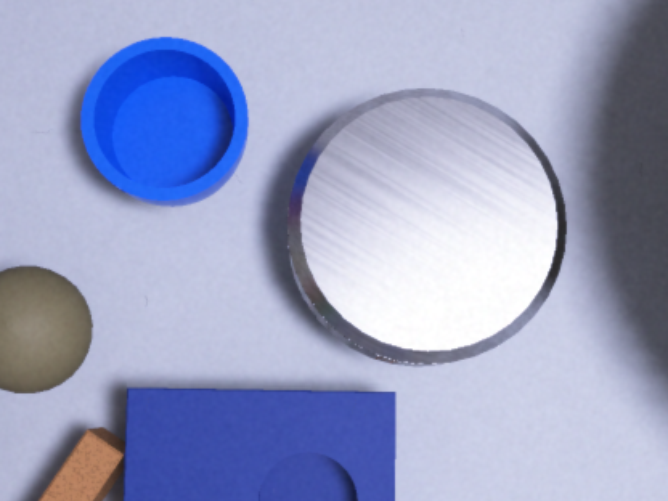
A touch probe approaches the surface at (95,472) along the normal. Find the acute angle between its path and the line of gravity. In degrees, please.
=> 1°
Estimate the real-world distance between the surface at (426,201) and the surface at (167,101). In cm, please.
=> 9.5cm
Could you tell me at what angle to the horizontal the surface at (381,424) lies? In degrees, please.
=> 0°
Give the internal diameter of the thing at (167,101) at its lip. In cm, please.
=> 4.4cm
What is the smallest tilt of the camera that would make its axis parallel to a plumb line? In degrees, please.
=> 8°
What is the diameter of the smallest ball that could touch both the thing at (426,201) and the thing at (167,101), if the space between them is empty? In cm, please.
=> 1.9cm
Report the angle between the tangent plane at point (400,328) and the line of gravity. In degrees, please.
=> 90°
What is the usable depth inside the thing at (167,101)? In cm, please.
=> 2.1cm
